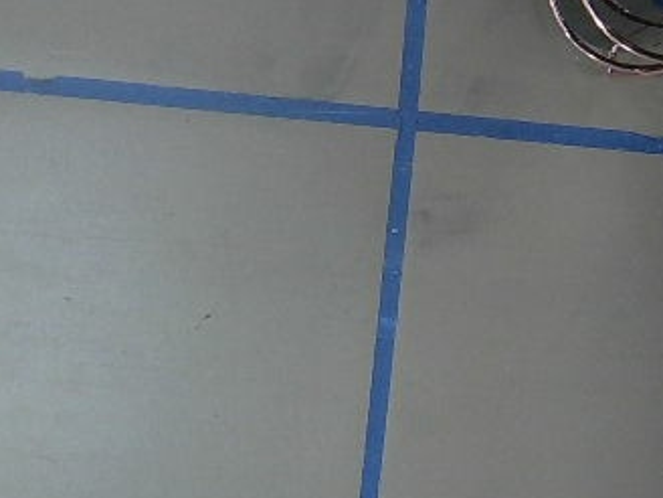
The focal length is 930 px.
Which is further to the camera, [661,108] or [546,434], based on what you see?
[546,434]

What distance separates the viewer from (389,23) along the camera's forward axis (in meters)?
0.462

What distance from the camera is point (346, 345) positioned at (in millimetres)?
488

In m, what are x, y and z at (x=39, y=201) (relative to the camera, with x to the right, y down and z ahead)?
(-0.146, -0.024, 0.491)

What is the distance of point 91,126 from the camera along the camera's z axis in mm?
483

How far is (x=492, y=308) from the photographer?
0.478 meters

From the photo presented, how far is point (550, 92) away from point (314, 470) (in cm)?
23.3

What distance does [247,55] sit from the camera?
0.471 metres

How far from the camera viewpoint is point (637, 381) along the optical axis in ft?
1.565

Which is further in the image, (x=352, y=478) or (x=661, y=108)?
(x=352, y=478)

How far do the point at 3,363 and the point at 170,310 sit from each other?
93 millimetres

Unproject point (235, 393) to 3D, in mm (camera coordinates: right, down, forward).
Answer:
(-50, 76, 497)

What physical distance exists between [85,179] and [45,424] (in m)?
0.132

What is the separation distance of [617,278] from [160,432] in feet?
0.830

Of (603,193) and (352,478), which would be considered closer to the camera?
(603,193)

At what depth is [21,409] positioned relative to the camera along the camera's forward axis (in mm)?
508

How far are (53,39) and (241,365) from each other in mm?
186

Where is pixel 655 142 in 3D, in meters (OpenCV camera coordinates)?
(0.163, -0.054, 0.459)

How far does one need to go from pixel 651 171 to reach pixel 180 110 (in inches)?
9.38

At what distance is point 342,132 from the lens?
0.472 metres

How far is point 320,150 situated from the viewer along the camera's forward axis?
0.474 m
